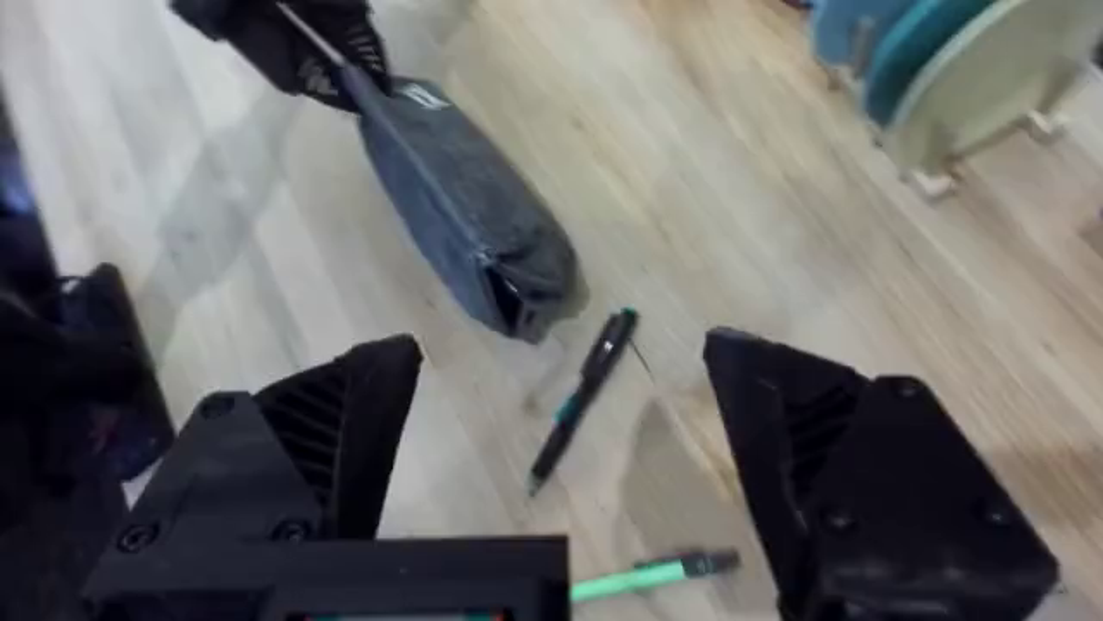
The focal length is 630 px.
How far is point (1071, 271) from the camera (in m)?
0.349
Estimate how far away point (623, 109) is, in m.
0.457
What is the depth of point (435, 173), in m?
0.396
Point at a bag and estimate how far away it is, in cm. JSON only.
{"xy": [459, 218], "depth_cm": 38.8}
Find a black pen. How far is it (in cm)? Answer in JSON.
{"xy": [583, 395], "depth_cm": 42.2}
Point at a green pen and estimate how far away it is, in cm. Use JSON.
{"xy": [655, 571], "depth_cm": 38.4}
